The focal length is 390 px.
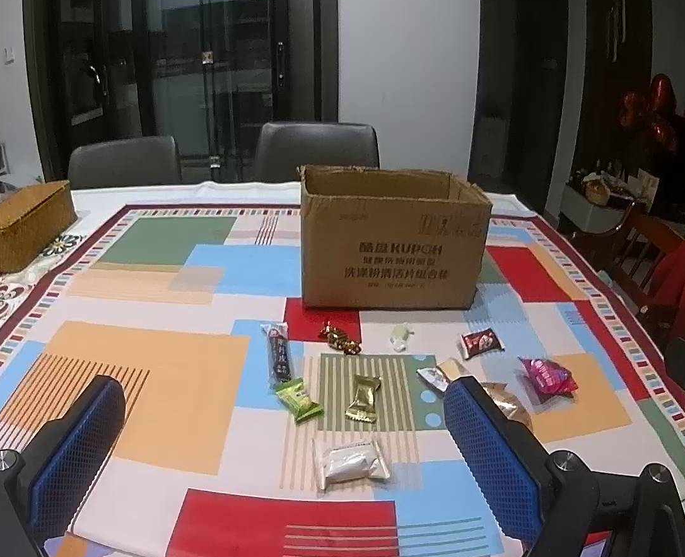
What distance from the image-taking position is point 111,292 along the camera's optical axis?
1.660 ft

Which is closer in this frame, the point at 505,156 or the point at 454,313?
the point at 454,313

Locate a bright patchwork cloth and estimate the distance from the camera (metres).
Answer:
[139,381], 0.372 metres

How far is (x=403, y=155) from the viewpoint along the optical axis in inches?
63.91

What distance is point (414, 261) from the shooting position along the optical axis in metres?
0.475

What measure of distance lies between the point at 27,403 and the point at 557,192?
10.406 feet

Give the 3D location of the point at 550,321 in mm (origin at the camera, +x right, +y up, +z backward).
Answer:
(309, -63, -510)

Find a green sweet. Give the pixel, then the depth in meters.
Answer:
[298, 398], 0.363 meters

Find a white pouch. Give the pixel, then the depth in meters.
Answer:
(350, 460), 0.297 meters

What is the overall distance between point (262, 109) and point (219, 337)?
145.7 centimetres

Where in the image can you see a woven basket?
[18,226]

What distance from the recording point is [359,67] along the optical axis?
142.1 centimetres

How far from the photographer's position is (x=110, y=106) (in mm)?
1579

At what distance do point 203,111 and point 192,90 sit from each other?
0.119 m

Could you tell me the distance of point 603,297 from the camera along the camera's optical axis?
1.846 ft

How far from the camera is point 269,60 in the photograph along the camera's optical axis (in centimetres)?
149.7

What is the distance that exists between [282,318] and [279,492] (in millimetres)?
241

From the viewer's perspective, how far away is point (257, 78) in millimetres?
1540

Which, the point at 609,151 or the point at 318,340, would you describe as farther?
the point at 609,151

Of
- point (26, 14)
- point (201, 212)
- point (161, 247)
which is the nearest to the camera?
point (161, 247)

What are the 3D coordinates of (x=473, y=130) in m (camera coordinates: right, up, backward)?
(0.603, 0.646, -1.581)

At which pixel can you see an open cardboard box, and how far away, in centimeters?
(389, 248), 46.4 centimeters
